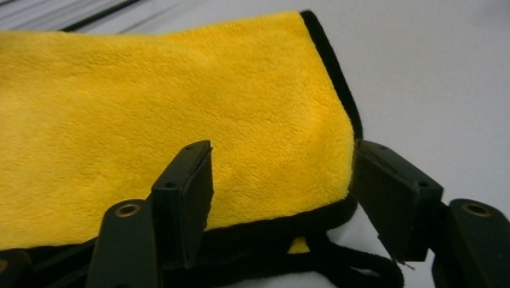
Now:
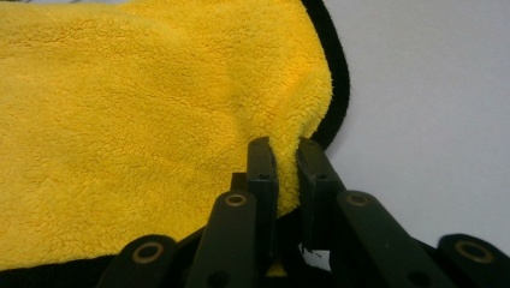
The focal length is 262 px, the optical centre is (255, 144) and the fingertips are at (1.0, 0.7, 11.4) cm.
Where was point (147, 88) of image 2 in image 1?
[184, 102]
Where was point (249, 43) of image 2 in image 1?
[272, 74]
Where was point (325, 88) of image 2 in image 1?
[339, 112]
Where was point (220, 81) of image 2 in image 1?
[245, 97]
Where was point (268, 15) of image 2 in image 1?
[286, 51]
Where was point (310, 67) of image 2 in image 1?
[323, 94]
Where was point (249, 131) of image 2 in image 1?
[272, 138]
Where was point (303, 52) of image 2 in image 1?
[315, 81]
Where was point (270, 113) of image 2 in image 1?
[293, 129]
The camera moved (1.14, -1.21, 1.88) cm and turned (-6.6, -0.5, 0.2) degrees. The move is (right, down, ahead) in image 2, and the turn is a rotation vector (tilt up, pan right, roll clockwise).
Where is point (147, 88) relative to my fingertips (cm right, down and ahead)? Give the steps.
In image 1: (184, 102)
Lens distortion: small
Corrected for the turn = (184, 102) rotated by (6.6, 0.5, -0.2) degrees = (184, 71)
Parallax in x = 184 − 147 = 37 px
Pixels from centre = 184 − 255 = -71 px
Depth = (focal length × move right − pixels from centre × move ahead) / parallax = (262 × 1.14 − (-71) × 1.88) / 37 = (298.68 − (-133.48)) / 37 = 432.16 / 37 = 11.7 cm
Right of the camera = (x − centre x) × depth / focal length = (147 − 255) × 11.7 / 262 = -4.8 cm
Down from the camera = (y − centre y) × depth / focal length = (88 − 144) × 11.7 / 262 = -2.5 cm
From the fingertips = (right, down, depth) − fingertips = (-4.8, -2.5, 11.7) − (1.0, 0.7, 11.4) = (-5.8, -3.2, 0.3) cm
Would closing now pinch that exact spot? no
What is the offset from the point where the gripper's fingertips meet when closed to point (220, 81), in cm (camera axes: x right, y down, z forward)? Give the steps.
In image 1: (245, 97)
Lens distortion: small
Corrected for the turn = (245, 97) rotated by (6.6, 0.5, -0.2) degrees = (247, 65)
Parallax in x = 247 − 220 = 27 px
Pixels from centre = 247 − 255 = -8 px
Depth = (focal length × move right − pixels from centre × move ahead) / parallax = (262 × 1.14 − (-8) × 1.88) / 27 = (298.68 − (-15.04)) / 27 = 313.72 / 27 = 11.6 cm
Right of the camera = (x − centre x) × depth / focal length = (220 − 255) × 11.6 / 262 = -1.5 cm
Down from the camera = (y − centre y) × depth / focal length = (81 − 144) × 11.6 / 262 = -2.8 cm
From the fingertips = (right, down, depth) − fingertips = (-1.5, -2.8, 11.6) − (1.0, 0.7, 11.4) = (-2.5, -3.5, 0.2) cm
Would closing now pinch that exact spot? no
